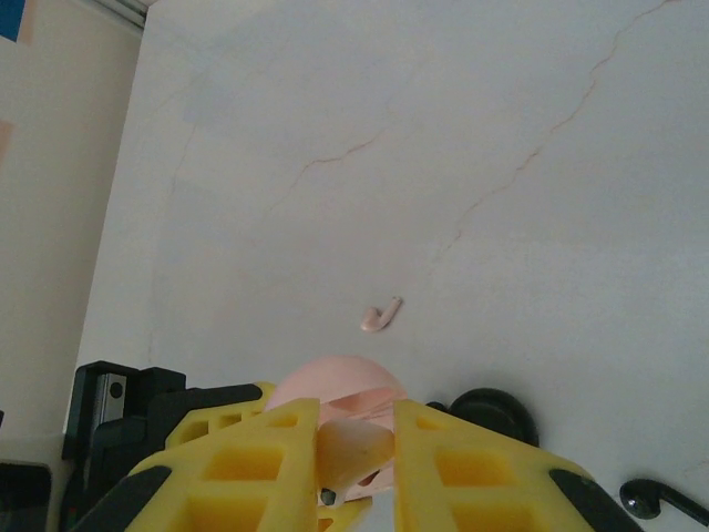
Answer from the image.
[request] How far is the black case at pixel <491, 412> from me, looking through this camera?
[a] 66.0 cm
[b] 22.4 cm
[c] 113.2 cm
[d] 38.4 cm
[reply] [b] 22.4 cm
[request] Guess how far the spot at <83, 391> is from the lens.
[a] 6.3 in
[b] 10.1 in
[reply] [a] 6.3 in
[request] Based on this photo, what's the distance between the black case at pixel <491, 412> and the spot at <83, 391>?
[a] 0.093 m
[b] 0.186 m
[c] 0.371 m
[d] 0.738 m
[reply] [b] 0.186 m
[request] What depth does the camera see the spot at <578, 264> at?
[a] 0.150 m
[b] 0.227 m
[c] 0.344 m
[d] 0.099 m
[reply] [b] 0.227 m
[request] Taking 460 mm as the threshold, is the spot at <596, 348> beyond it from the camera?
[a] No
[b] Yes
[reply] [a] No
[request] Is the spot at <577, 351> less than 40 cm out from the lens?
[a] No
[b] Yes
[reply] [b] Yes
